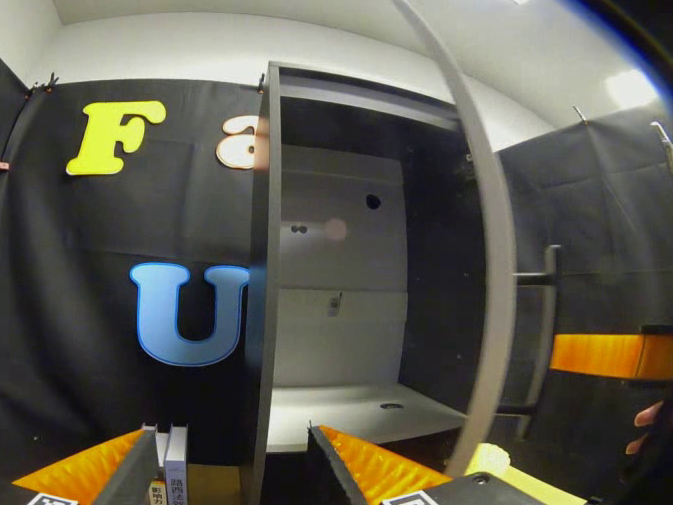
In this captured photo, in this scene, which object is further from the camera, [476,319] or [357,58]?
[357,58]

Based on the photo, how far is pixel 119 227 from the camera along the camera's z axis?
0.68m

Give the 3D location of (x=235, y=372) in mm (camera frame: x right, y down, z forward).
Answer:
(-245, 351, 737)

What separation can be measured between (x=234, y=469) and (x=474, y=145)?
1035mm

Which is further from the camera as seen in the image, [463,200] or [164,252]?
[164,252]

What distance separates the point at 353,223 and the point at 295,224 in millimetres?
136

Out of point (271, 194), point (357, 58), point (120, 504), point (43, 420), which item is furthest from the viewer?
point (357, 58)

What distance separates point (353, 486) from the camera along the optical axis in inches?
3.45

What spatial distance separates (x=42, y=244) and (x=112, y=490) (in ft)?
2.78

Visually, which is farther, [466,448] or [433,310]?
[433,310]

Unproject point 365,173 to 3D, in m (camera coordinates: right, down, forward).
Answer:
(0.080, -0.216, 0.766)

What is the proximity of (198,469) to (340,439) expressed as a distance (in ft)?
2.69

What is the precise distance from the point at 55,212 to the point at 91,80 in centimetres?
56.4

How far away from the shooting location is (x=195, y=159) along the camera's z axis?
797 mm

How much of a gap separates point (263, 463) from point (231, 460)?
0.54m

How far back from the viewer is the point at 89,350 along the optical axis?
0.59 m

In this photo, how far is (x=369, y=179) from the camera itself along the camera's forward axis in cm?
76.7

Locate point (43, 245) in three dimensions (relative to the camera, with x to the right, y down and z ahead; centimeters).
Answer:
(-73.1, -4.3, 56.2)

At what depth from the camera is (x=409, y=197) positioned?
76.5 centimetres

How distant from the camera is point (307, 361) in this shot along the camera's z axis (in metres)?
0.64

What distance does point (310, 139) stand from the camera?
66.4 cm

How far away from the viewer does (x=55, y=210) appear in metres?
0.60

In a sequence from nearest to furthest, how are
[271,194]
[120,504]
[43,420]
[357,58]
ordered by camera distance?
1. [120,504]
2. [271,194]
3. [43,420]
4. [357,58]
